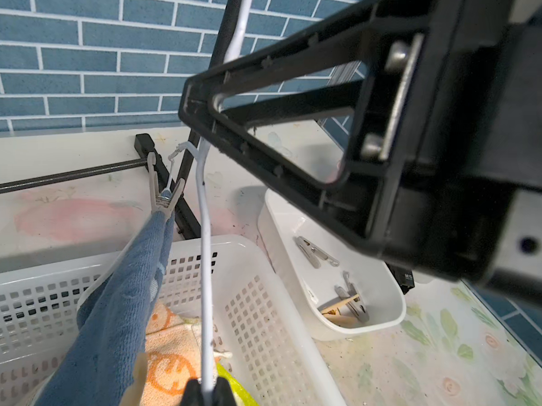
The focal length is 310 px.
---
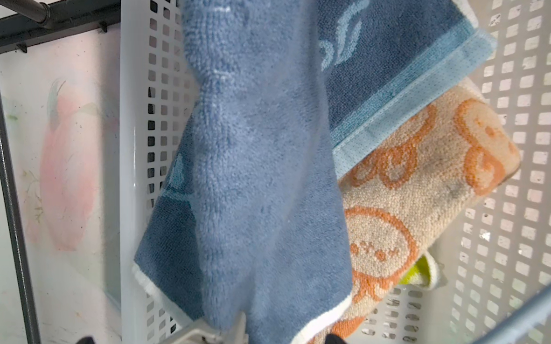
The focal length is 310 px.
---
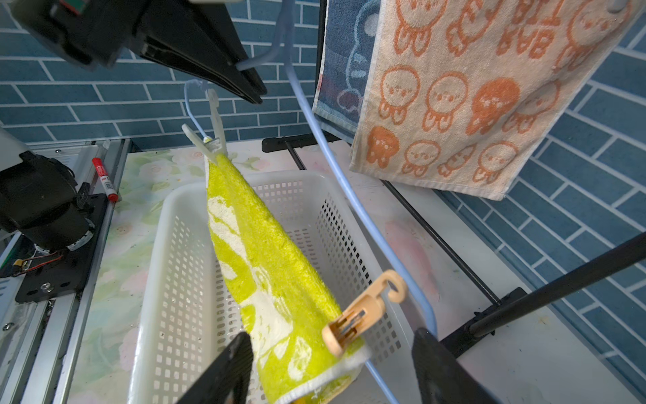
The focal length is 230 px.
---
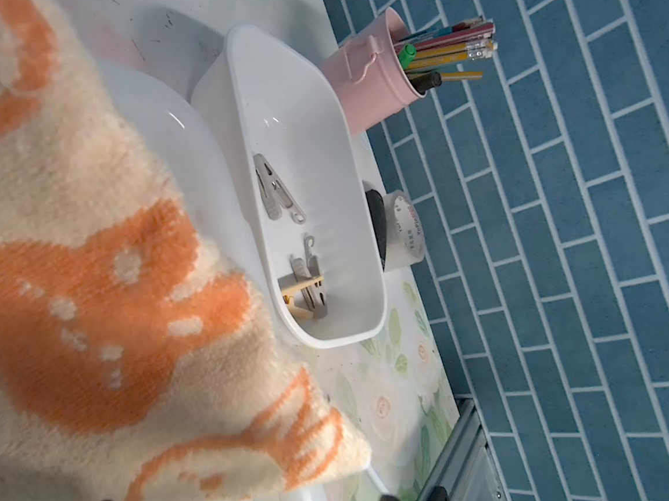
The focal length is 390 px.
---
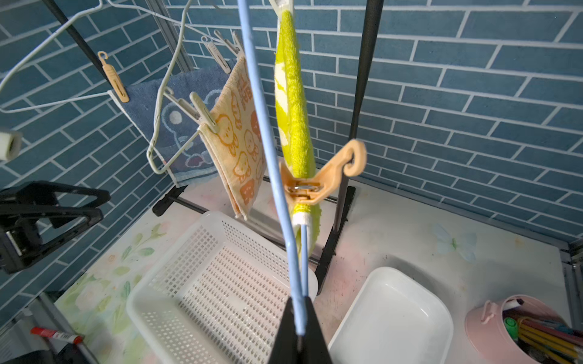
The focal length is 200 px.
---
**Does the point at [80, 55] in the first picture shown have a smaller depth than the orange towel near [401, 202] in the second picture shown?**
No

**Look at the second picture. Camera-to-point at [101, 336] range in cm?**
32.7 cm

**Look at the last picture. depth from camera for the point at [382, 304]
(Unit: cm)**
46.4 cm

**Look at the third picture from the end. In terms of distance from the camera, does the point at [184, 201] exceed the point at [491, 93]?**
Yes

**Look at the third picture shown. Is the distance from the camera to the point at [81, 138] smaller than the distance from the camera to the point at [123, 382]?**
No

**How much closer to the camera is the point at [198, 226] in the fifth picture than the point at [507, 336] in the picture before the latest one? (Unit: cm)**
13.1 cm

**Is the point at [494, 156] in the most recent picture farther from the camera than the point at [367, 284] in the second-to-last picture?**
Yes

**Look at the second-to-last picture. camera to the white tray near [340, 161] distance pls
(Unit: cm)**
39.4 cm

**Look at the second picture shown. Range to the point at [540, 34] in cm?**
23.1 cm

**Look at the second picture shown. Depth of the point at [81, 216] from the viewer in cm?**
31.0 cm

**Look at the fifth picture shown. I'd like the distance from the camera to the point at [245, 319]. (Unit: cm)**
47.2 cm

